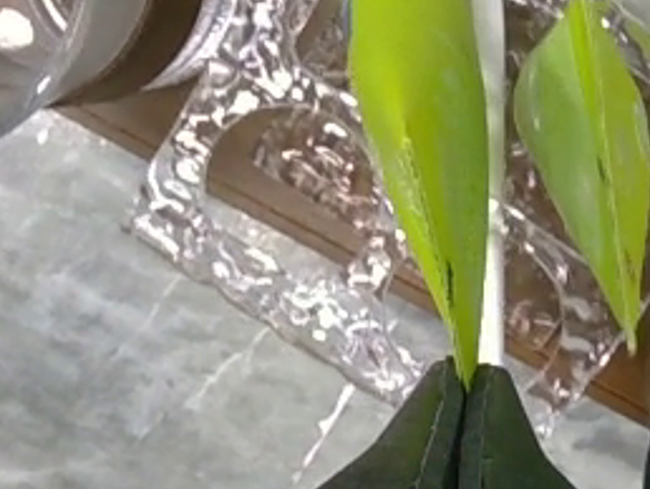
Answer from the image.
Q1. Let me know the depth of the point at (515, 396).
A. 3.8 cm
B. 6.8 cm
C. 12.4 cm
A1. C.

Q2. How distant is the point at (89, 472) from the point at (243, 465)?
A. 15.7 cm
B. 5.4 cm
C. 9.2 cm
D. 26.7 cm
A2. B.

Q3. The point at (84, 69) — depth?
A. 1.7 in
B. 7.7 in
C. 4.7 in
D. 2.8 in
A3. B.

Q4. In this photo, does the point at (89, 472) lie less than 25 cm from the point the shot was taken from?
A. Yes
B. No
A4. B.

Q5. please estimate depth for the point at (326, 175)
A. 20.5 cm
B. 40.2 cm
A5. A.

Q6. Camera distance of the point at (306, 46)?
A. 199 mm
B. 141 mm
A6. A.

